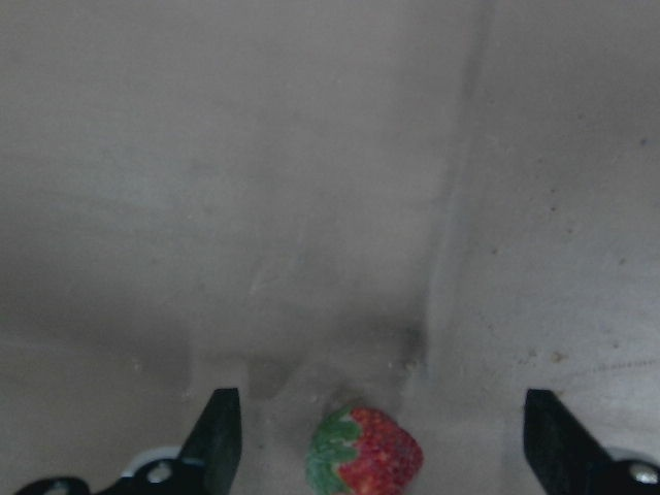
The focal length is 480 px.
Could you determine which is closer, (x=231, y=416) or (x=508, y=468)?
(x=231, y=416)

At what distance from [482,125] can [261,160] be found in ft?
0.23

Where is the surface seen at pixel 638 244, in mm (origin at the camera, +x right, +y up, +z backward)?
(103, 1, -166)

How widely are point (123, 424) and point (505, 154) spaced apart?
151mm

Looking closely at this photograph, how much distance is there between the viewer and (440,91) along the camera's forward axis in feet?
0.49

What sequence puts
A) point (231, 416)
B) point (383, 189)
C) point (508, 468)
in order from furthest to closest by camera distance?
point (508, 468)
point (383, 189)
point (231, 416)

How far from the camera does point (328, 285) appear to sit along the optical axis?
15.5cm

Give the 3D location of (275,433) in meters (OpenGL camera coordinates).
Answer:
(-0.021, -0.063, -0.161)

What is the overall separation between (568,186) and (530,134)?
0.86 inches

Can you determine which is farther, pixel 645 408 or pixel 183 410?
pixel 645 408

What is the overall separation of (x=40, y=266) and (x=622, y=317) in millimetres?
192

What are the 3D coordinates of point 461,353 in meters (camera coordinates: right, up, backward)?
(0.042, -0.036, -0.164)

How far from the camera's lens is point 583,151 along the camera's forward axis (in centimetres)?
15.7

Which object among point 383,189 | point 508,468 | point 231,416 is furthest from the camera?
point 508,468

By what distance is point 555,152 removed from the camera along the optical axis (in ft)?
0.51

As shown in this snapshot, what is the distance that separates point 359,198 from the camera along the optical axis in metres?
0.15

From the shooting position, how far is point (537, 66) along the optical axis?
0.15 metres

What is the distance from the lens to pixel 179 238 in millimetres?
147

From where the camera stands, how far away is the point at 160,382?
154 millimetres

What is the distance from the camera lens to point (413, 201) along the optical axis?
154mm

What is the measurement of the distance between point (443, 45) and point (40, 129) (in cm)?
12.1

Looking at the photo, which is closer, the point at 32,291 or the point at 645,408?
the point at 32,291

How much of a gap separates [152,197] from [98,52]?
4.3 cm
